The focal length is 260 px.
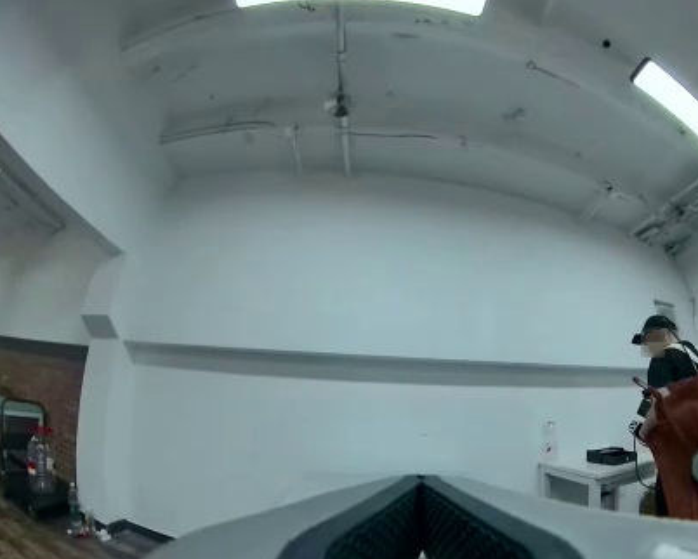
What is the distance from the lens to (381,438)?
4.426 ft

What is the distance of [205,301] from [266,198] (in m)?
0.89

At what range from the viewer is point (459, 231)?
6.087 feet

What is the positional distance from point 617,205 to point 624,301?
965 millimetres

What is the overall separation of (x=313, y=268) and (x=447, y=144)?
1.34 meters

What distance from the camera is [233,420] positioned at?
147.5cm

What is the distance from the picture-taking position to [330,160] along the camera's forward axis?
2154 millimetres

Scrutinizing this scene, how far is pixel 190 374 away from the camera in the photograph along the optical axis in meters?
1.64

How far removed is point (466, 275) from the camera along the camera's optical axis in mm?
1673

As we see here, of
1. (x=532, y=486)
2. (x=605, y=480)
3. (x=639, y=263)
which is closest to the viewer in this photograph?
(x=605, y=480)

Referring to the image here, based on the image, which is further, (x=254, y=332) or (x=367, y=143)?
(x=367, y=143)

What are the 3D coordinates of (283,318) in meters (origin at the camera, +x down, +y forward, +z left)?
(0.227, 1.611, 0.398)

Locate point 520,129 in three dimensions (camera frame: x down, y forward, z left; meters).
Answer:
(-1.260, 1.716, -1.233)

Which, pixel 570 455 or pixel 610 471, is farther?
pixel 570 455

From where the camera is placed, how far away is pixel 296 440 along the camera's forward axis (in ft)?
4.56

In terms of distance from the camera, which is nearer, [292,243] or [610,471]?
[610,471]

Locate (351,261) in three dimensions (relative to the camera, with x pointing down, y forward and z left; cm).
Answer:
(-12.1, 177.2, -1.6)

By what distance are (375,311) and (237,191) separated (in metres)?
1.53

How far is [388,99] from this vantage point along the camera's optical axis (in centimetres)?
180.7

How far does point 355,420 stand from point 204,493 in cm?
110.4

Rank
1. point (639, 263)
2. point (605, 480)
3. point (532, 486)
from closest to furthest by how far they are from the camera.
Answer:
point (605, 480)
point (532, 486)
point (639, 263)

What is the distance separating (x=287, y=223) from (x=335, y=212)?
1.159 feet

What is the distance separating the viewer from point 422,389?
1462 millimetres
